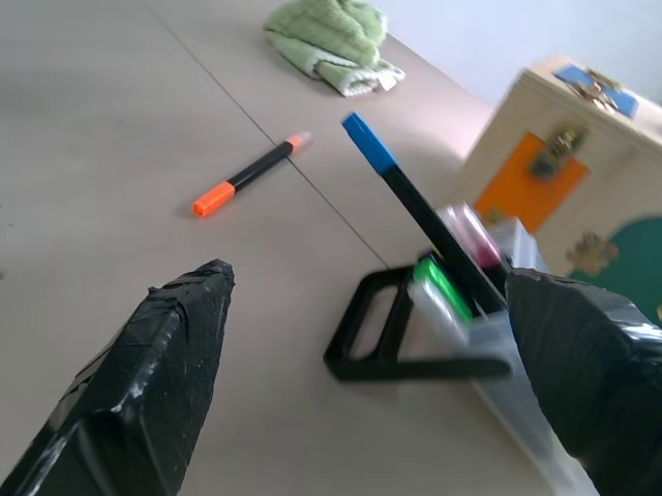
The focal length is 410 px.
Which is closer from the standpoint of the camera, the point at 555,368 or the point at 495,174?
the point at 555,368

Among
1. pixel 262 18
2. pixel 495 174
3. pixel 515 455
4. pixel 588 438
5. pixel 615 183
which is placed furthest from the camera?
pixel 262 18

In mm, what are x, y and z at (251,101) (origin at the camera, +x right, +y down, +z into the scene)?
(-70, -139, 388)

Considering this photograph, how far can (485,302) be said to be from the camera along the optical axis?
0.171 metres

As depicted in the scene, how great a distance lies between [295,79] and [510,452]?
1.311ft

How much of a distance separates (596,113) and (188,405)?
28.6cm

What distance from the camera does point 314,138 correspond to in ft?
1.244

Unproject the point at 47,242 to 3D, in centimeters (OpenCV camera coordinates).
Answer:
(-15.4, -0.3, 22.3)

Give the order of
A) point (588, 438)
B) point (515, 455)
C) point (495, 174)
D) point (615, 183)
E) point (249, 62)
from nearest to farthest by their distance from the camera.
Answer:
point (588, 438)
point (515, 455)
point (615, 183)
point (495, 174)
point (249, 62)

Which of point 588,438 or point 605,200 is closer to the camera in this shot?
point 588,438

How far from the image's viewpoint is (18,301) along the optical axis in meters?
0.197

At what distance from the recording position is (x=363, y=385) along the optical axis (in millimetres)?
221

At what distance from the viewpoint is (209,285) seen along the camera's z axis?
3.50 inches

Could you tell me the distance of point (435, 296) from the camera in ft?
0.537

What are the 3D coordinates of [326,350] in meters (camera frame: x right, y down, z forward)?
(0.000, 0.056, 0.224)

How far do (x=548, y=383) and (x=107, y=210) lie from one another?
25.1 centimetres

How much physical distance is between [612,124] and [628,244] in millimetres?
83

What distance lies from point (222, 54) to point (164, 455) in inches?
17.78

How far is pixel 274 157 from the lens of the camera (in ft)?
1.060

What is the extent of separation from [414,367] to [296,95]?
0.334 metres

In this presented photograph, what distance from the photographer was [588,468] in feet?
0.233

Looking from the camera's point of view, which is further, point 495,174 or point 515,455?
point 495,174

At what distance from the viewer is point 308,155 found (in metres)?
0.357
